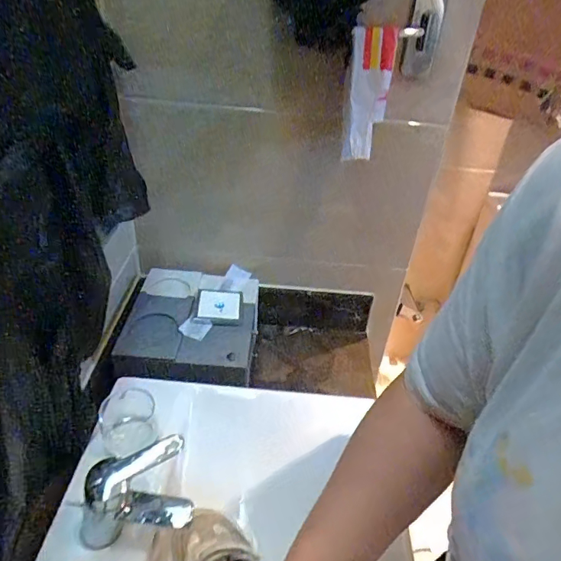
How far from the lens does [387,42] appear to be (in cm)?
66.3

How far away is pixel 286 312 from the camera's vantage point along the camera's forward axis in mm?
1044

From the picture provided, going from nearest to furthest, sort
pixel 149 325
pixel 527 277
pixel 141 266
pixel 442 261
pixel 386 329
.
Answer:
pixel 527 277 < pixel 149 325 < pixel 141 266 < pixel 386 329 < pixel 442 261

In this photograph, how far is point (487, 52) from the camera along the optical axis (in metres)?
1.05

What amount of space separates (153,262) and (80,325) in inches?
15.01

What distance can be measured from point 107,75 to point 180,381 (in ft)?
1.69

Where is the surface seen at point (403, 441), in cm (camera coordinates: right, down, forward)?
(11.5, 15.0, 42.3)

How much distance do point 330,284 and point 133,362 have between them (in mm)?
471

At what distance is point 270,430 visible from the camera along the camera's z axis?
0.70 m

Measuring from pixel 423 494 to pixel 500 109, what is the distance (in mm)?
1036

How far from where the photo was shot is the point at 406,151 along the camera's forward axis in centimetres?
81.7

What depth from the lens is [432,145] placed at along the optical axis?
815 mm

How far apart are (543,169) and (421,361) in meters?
0.20

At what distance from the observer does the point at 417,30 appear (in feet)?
2.22

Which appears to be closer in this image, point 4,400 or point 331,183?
point 4,400

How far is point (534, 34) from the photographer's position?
1043mm

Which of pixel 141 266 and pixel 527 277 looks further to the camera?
pixel 141 266

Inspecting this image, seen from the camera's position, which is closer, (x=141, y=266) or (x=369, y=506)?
(x=369, y=506)

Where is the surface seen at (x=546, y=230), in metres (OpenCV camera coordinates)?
(0.145, -0.027, 0.248)

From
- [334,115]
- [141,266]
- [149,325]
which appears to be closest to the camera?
[334,115]

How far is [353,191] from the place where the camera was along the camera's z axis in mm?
870

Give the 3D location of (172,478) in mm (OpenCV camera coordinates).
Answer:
(-155, 284, 652)

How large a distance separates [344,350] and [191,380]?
1.304 ft
